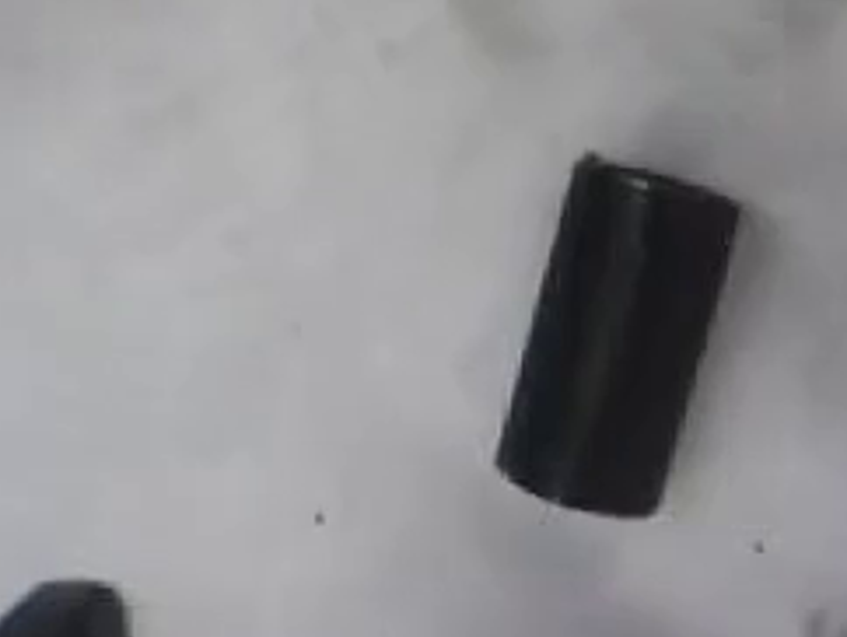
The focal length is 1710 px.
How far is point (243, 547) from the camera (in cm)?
19.0
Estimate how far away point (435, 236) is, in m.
0.186
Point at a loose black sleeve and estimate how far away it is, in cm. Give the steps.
Location: (614, 334)
Opposite edges: (573, 509), (661, 178)
Apparent span = √((661 - 573)² + (509 - 178)²) = 342 px
Real span ≈ 3.5 cm
Depth = focal length × real span / apparent span = 1710 × 3.5 / 342 = 17.5 cm
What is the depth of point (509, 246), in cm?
18.6
